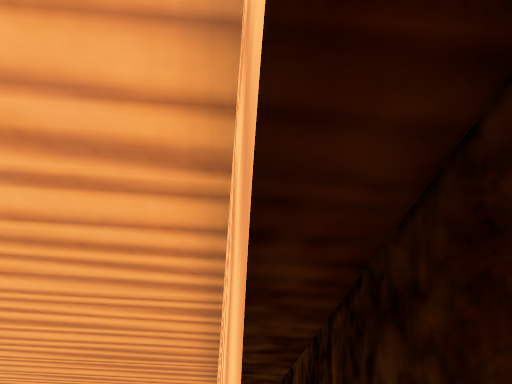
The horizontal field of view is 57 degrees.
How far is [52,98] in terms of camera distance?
19.1 cm

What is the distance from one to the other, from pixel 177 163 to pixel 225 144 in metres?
0.03

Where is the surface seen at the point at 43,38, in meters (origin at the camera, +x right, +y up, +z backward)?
(-0.074, 0.053, -0.164)

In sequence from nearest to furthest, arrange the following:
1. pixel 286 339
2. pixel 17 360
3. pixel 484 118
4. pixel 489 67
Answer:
pixel 489 67 < pixel 484 118 < pixel 286 339 < pixel 17 360

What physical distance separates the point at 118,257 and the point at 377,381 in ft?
0.62

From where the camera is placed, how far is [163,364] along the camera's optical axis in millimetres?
646

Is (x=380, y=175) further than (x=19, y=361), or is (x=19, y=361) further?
(x=19, y=361)

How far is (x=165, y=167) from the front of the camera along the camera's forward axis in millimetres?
232

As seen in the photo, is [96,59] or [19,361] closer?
[96,59]

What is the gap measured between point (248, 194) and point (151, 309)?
0.43 metres

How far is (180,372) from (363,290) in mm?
443

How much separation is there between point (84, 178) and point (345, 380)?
0.26 meters

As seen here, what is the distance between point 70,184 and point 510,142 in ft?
0.67

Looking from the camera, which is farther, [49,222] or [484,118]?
[49,222]

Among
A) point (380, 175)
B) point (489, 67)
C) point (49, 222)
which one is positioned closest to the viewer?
point (489, 67)

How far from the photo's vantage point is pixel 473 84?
0.18 metres

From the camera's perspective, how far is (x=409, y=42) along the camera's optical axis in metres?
0.16

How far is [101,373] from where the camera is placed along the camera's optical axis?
71.7 cm

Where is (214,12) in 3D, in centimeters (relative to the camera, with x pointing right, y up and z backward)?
(-1.3, 5.8, -15.3)

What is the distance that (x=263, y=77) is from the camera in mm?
178

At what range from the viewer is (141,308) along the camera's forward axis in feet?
1.41

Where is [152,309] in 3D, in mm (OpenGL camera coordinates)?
(-94, -107, -432)

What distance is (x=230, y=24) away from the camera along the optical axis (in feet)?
0.52
